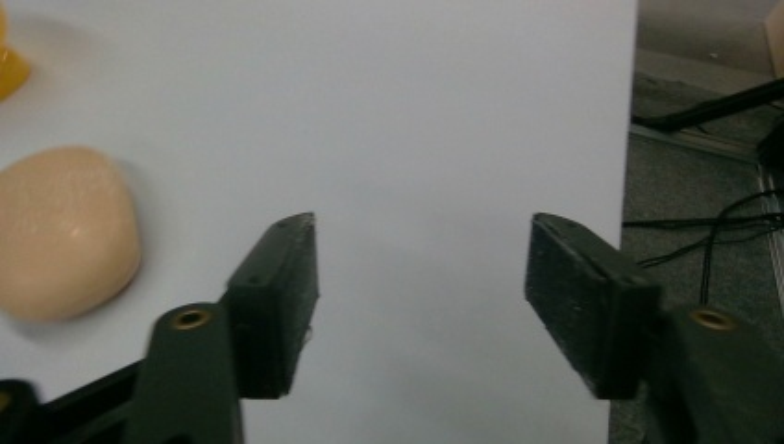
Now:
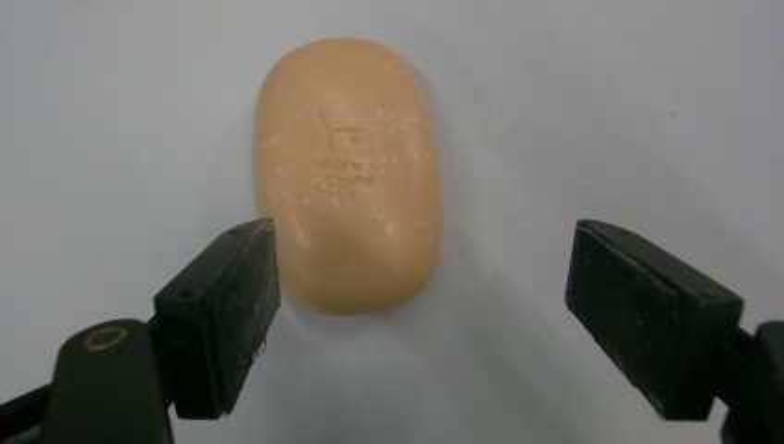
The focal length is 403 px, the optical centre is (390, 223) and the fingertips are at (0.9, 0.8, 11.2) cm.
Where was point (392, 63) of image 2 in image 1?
[100, 159]
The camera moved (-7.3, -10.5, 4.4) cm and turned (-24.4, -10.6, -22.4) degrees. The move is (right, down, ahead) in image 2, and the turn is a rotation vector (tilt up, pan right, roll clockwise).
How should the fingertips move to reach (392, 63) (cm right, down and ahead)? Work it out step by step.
Match in image 1: (100, 159)
Lens distortion: small
Corrected for the turn = (100, 159) rotated by (24.4, 10.6, 22.4) degrees = (233, -133)
Parallax in y = -133 − 63 = -196 px
Pixels from centre = -133 − 223 = -356 px
Depth = (focal length × move down − pixels from centre × move ahead) ÷ parallax = (403 × (-10.5) − (-356) × 4.4) ÷ (-196) = (-4231.5 − (-1566.4)) ÷ (-196) = -2665.1 ÷ (-196) = 13.6 cm
Right of the camera = (x − centre x) × depth ÷ focal length = (392 − 390) × 13.6 ÷ 403 = 0.1 cm
Down from the camera = (y − centre y) × depth ÷ focal length = (63 − 223) × 13.6 ÷ 403 = -5.4 cm
From the fingertips = (right, down, depth) − fingertips = (0.1, -5.4, 13.6) − (0.9, 0.8, 11.2) = (-0.8, -6.2, 2.4) cm
Between the fingers? no
